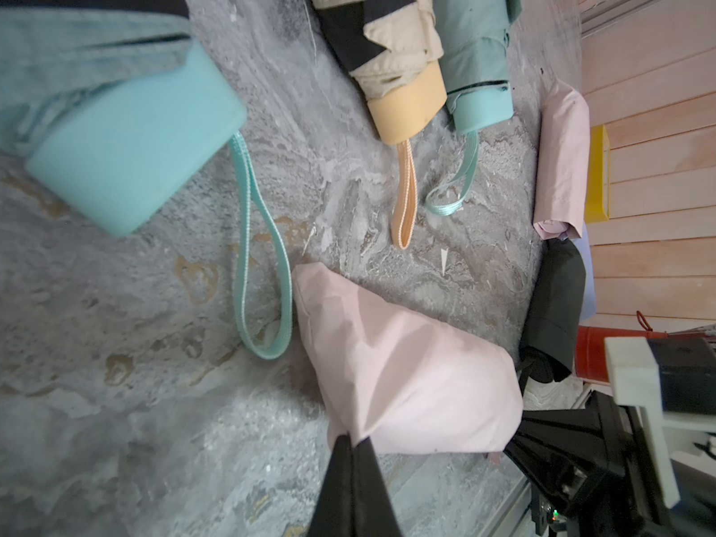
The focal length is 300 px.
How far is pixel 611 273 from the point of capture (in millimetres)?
634

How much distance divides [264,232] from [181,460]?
0.080 m

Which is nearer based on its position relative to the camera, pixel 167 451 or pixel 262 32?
pixel 167 451

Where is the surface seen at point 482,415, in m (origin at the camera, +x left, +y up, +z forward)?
(-0.067, -0.074, 0.162)

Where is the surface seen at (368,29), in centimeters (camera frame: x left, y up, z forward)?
(-0.4, 9.2, 12.7)

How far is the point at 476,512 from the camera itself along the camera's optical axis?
247 mm

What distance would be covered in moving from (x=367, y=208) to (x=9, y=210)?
0.130 meters

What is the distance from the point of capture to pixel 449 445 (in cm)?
14.4

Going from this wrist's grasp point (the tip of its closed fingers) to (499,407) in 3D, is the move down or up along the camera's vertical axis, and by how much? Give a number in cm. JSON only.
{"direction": "down", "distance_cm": 2.4}

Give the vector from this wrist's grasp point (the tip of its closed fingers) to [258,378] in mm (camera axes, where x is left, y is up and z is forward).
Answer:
(37, 12, 23)

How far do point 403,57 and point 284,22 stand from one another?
5.3 centimetres

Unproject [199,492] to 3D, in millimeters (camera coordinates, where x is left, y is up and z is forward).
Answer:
(55, -73, 101)

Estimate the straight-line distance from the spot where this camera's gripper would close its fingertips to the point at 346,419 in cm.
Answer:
0.7

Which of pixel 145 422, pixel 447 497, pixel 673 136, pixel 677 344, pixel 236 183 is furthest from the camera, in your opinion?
pixel 673 136

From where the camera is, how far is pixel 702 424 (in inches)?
6.15

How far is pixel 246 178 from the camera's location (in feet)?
0.335

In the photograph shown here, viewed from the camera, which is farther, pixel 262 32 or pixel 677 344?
pixel 677 344

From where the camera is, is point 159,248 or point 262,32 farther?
point 262,32

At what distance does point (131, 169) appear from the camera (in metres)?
0.070

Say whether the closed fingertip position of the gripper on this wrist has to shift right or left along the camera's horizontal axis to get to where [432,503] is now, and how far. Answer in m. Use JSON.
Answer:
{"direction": "right", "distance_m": 0.053}

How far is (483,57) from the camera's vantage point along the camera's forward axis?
196mm

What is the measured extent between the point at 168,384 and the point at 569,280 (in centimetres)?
40.2

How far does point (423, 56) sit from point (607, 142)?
0.572 m

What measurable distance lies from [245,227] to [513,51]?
1.192 feet

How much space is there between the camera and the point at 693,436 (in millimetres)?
166

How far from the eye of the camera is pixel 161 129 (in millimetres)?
74

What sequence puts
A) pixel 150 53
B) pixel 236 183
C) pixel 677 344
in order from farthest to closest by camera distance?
pixel 677 344, pixel 236 183, pixel 150 53
